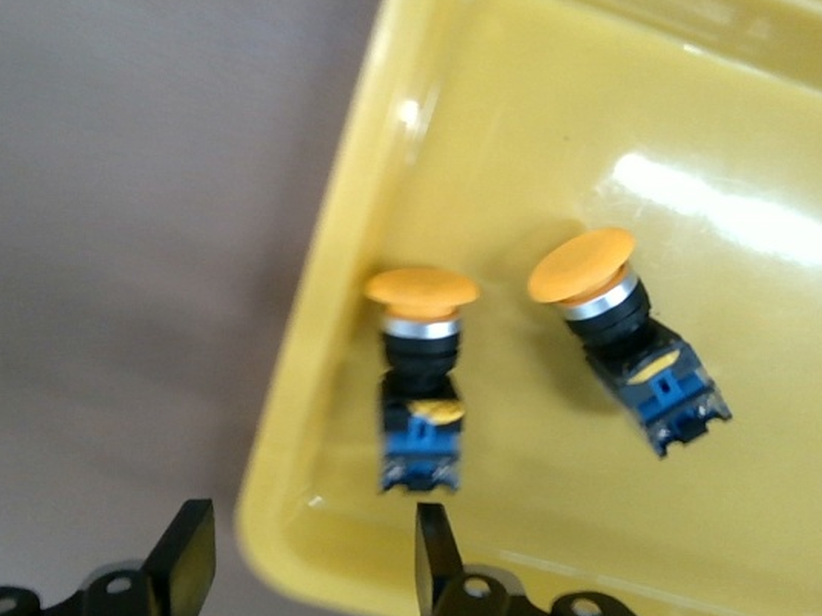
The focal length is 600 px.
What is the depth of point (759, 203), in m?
0.221
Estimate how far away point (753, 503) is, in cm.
25.7
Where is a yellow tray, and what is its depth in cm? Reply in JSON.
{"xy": [552, 92], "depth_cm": 21.0}
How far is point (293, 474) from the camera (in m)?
0.234
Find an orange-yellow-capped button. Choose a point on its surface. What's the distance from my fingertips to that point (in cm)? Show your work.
Where the fingertips would meet: pixel (317, 532), depth ~ 16.4 cm
Orange-yellow-capped button: pixel (419, 294), depth ~ 20.2 cm
Ahead = object depth - fingertip depth = 20.2 - 16.4 = 3.8 cm
Right of the fingertips ~ 3.2 cm
Down from the fingertips ~ -6.7 cm
Total distance = sqrt(ahead**2 + right**2 + down**2) = sqrt(3.8**2 + 3.2**2 + (-6.7)**2) = 8.3 cm
